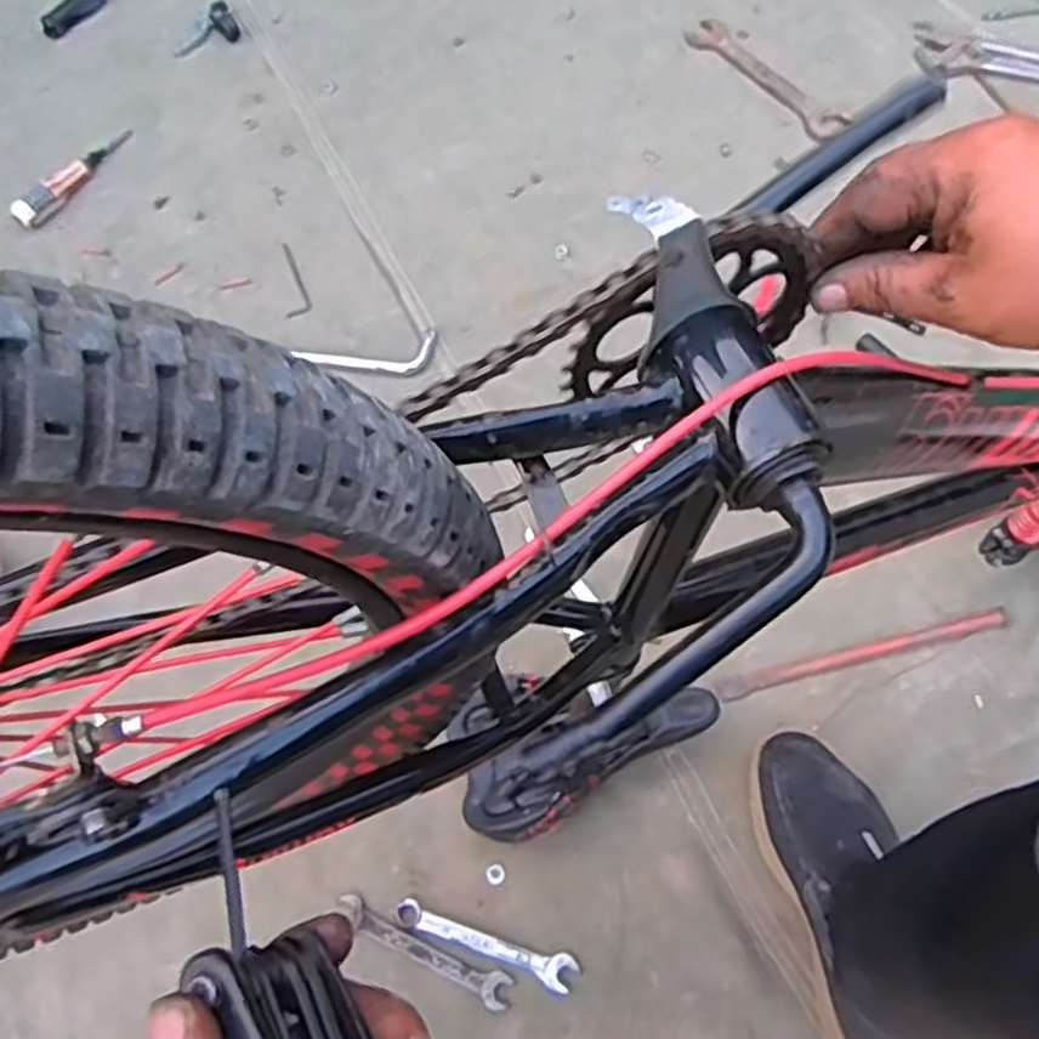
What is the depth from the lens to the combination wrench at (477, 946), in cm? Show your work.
Edges: (402, 900), (578, 975)
Physical size across the view ≈ 15.7 cm
Size in the image = √((578 - 402)² + (975 - 900)²) = 191 px
Focal length ≈ 900 px
Depth = focal length × physical size / size in the image = 900 × 15.7 / 191 = 74.0 cm
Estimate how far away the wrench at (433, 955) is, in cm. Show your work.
Edges: (335, 903), (509, 1004)
Physical size across the view ≈ 16.4 cm
Size in the image = √((509 - 335)² + (1004 - 903)²) = 201 px
Depth = focal length × physical size / size in the image = 900 × 16.4 / 201 = 73.4 cm
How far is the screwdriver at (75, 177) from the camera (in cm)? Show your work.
Edges: (16, 222), (131, 132)
Physical size across the view ≈ 17.7 cm
Size in the image = √((131 - 16)² + (222 - 132)²) = 146 px
Depth = focal length × physical size / size in the image = 900 × 17.7 / 146 = 109.1 cm
